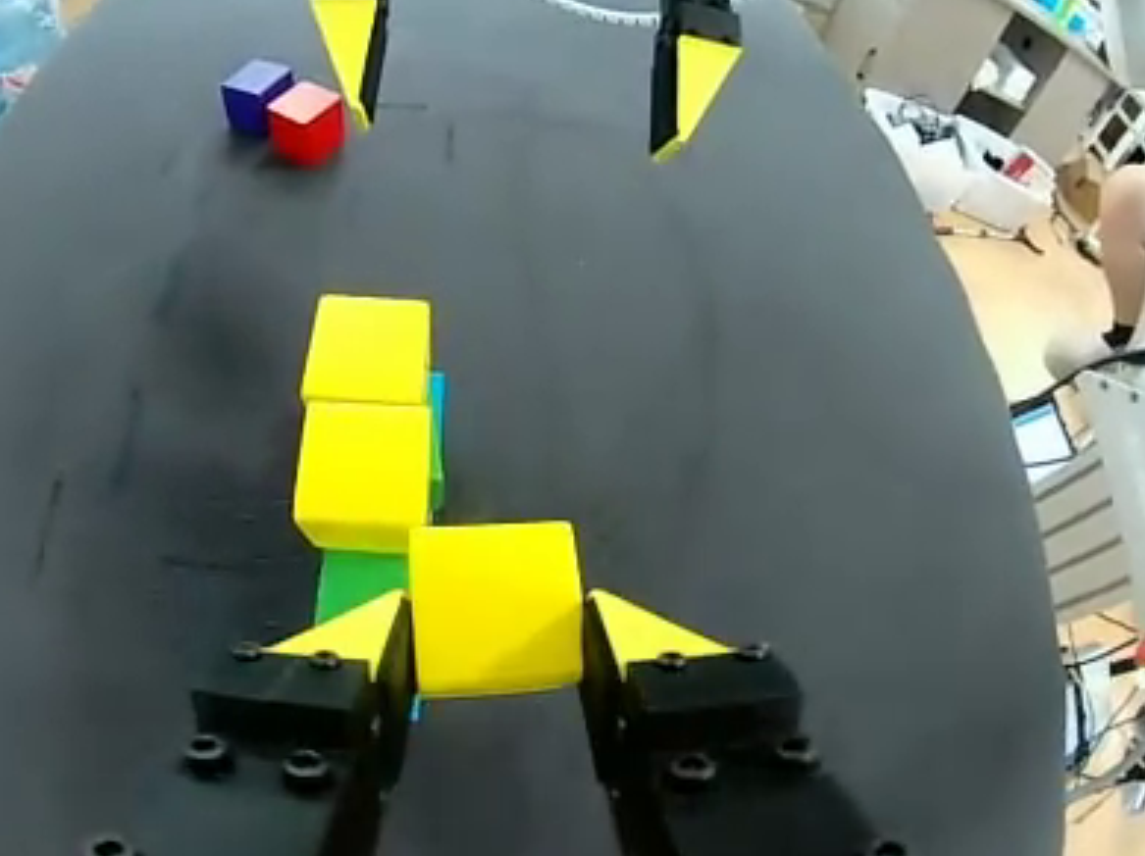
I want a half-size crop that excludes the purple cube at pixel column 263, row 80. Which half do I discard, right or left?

Left.

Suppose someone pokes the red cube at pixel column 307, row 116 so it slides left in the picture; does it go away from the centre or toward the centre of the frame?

Away from the centre.

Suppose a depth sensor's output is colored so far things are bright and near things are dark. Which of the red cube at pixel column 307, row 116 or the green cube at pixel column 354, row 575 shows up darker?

The green cube.

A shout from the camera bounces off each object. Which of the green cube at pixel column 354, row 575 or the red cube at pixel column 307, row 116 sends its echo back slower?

The red cube.

